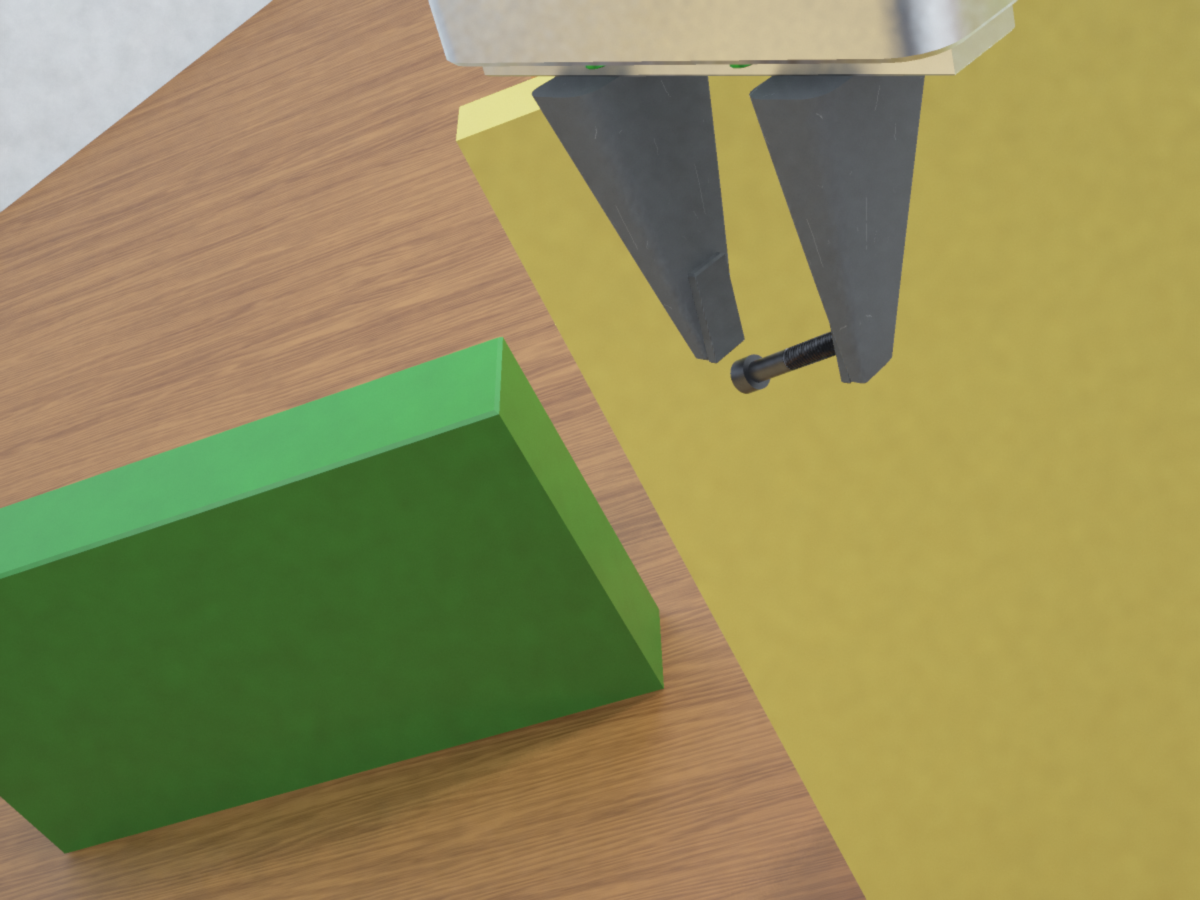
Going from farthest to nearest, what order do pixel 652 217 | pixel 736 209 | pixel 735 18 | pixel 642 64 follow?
pixel 736 209, pixel 652 217, pixel 642 64, pixel 735 18

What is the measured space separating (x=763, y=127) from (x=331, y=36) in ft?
12.08

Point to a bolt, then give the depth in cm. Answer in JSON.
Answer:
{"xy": [779, 363], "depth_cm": 32.3}

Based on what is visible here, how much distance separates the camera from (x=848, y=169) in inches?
10.75

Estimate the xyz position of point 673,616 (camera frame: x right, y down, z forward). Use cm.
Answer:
(9.3, 21.0, 196.6)

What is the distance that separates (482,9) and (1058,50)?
211 millimetres

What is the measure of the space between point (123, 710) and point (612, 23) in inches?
69.35

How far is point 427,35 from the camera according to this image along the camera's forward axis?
11.625 ft

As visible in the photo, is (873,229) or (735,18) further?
(873,229)

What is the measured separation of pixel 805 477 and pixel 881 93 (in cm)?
28.4

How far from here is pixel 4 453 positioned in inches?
115.77

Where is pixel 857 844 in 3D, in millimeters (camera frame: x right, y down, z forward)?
(115, 176, 696)

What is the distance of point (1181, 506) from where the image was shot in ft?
1.83

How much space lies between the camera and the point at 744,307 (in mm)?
497

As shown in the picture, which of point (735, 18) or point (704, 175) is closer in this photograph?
point (735, 18)

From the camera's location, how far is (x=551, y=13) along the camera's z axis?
0.28 meters

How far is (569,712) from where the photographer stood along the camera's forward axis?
1.91 meters

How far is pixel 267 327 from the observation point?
113.67 inches
